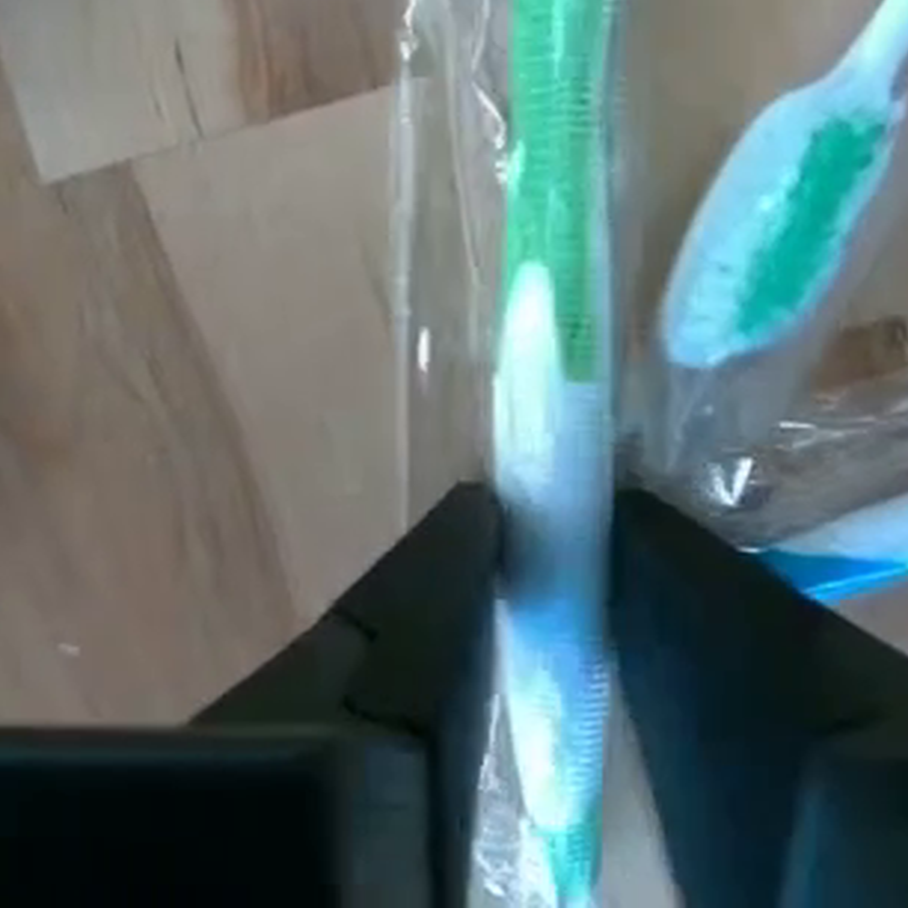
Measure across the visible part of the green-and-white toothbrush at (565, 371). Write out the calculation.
Actual size: about 1.1 cm
Edges: (497, 371), (612, 372)
Size in the image = sqrt((612 - 497)^2 + (372 - 371)^2) = 115 px
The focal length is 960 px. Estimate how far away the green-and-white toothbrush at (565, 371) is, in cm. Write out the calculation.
Depth = focal length * actual size / size in the image = 960 * 1.1 / 115 = 9.2 cm
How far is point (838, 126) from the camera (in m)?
0.09
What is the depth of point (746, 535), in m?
0.10
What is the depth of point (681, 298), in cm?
9.3
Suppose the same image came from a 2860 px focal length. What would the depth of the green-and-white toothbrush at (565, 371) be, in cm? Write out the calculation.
Depth = focal length * actual size / size in the image = 2860 * 1.1 / 115 = 27.4 cm
